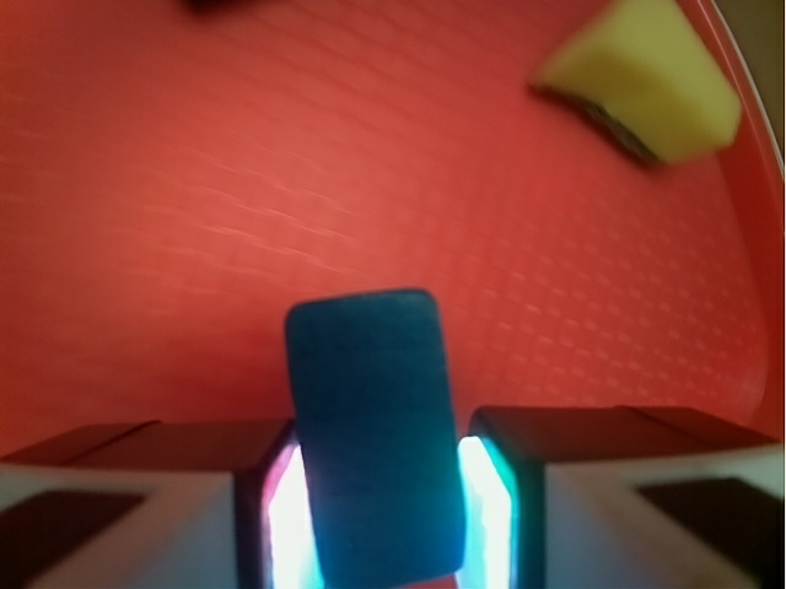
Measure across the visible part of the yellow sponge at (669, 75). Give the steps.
Actual size ~ 3.9 cm
Opposite edges: (606, 130), (704, 45)
Size in the image = sqrt((704 - 606)**2 + (130 - 45)**2) = 130 px
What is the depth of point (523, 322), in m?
0.128
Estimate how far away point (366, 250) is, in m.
0.113
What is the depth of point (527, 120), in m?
0.126
